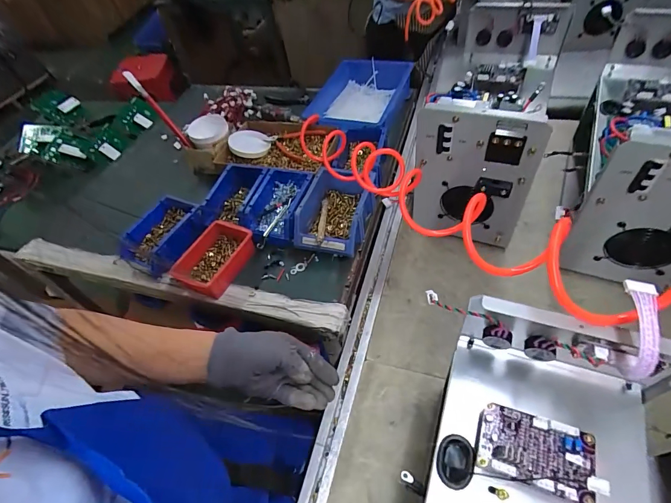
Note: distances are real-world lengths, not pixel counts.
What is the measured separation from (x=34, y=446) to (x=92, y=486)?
0.041m

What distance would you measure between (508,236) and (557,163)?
240mm

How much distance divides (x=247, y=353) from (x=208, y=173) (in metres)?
0.621

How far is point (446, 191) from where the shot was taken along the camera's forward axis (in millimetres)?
619

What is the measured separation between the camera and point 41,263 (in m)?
0.796

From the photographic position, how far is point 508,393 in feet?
1.435

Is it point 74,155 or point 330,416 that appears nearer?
point 330,416

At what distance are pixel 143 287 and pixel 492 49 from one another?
85.9cm

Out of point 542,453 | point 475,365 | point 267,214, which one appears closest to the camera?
point 542,453

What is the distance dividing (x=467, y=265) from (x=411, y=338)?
16.8cm

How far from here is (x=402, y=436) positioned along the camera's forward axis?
52.8cm

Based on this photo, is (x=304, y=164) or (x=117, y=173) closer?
(x=304, y=164)

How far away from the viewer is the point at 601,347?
308 millimetres

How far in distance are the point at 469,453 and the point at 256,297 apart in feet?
1.454

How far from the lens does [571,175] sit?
0.694 meters

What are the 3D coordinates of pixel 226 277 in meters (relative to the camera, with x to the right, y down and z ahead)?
(-0.209, 0.049, 0.694)

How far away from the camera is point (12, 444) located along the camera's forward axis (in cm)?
19.2

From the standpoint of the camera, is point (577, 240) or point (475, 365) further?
point (577, 240)

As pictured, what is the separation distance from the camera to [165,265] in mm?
698

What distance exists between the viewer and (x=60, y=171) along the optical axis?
1.111 meters

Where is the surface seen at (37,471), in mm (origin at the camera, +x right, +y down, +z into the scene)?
(-159, 118, 193)

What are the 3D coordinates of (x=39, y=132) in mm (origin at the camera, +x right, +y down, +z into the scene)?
(-968, -388, 1185)

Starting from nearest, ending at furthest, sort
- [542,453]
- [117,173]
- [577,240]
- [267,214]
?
1. [542,453]
2. [577,240]
3. [267,214]
4. [117,173]
